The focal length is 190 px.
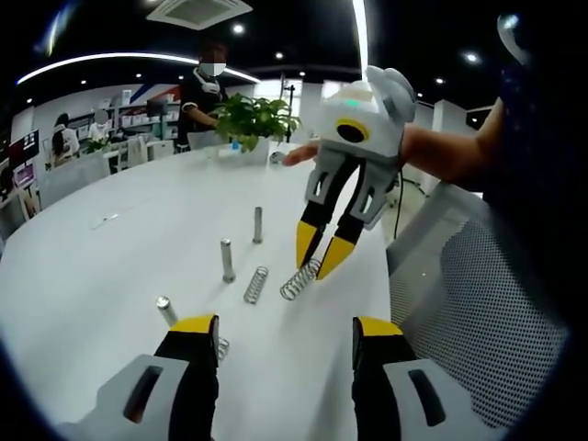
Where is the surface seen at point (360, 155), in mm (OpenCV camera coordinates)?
(66, -68, 168)

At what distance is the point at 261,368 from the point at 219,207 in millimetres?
345

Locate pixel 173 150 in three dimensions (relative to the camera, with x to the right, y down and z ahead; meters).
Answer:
(-1.882, -1.245, 2.535)

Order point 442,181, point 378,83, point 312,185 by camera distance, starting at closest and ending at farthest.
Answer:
point 378,83
point 312,185
point 442,181

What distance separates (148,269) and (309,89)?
5418mm

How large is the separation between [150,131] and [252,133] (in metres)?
3.947

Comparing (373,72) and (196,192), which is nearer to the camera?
(373,72)

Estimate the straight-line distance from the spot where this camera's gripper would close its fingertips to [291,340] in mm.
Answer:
71

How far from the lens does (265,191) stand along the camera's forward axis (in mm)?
514

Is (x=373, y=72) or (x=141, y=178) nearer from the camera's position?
(x=373, y=72)

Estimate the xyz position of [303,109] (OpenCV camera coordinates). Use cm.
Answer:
(34.0, -308.5, 442.1)

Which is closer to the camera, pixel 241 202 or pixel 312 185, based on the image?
pixel 312 185

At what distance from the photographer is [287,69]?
371.9 centimetres

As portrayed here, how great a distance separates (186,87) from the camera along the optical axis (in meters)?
0.959

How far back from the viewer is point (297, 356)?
15.1 centimetres

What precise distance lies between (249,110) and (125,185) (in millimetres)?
576

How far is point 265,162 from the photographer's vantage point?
86.5 centimetres

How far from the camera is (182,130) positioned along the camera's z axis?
1.171m

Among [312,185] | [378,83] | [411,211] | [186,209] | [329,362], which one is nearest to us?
[378,83]

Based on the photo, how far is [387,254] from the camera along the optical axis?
0.327m

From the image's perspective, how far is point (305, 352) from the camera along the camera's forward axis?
0.507 feet

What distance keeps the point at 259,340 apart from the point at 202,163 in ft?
2.764

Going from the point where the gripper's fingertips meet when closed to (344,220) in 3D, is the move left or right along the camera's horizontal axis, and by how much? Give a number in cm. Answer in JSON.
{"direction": "right", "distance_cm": 4.5}

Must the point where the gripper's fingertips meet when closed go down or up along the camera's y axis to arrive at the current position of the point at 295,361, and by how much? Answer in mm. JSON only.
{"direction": "down", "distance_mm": 61}

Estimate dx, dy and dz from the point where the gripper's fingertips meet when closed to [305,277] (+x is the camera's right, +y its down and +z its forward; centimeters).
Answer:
(1.0, -1.2, 6.4)

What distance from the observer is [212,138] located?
1219mm

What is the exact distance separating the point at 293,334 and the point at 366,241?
0.234 metres
